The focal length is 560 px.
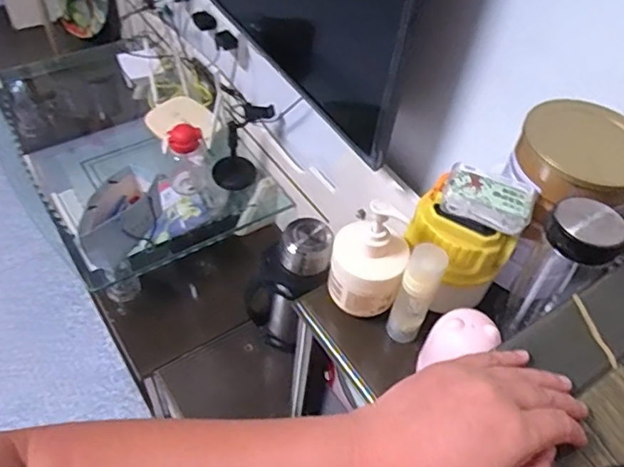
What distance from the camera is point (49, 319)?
65.05 inches

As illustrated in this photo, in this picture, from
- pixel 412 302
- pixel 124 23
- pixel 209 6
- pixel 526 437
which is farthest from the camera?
pixel 124 23

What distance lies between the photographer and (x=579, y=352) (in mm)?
436

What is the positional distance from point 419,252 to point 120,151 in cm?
142.5

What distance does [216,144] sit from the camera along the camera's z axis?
4.970 ft

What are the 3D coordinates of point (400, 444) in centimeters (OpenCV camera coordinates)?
(5.4, 12.8, 33.6)

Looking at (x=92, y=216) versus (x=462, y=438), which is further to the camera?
(x=92, y=216)

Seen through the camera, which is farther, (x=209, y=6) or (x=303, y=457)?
(x=209, y=6)

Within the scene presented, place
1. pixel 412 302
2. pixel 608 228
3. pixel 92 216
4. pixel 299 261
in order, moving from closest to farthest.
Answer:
pixel 608 228 → pixel 412 302 → pixel 299 261 → pixel 92 216

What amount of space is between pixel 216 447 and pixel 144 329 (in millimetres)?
1244

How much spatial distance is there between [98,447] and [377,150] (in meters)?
0.601

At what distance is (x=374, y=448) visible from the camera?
0.338m

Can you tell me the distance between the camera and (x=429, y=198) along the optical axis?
0.567 meters

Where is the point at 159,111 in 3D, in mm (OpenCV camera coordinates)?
(-420, -337, 1535)

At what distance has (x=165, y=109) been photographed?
1.566 metres

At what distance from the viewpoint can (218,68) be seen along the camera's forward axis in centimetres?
138.5

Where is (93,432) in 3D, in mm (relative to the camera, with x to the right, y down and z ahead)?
(-145, 132, 368)

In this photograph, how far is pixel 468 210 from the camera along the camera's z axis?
0.541 metres

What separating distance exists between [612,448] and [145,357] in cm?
124.3

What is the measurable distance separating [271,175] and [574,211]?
1045 millimetres

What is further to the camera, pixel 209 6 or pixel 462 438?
pixel 209 6

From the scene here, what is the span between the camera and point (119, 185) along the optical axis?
1211mm

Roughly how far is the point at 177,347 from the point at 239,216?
0.382 metres
